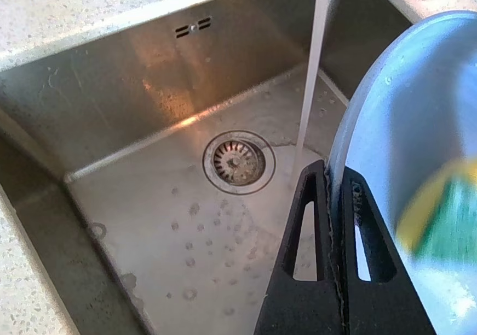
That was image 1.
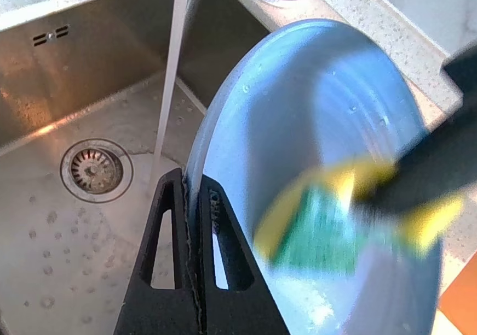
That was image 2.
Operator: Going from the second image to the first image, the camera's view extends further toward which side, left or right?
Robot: left
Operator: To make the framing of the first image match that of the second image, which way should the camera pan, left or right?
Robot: right
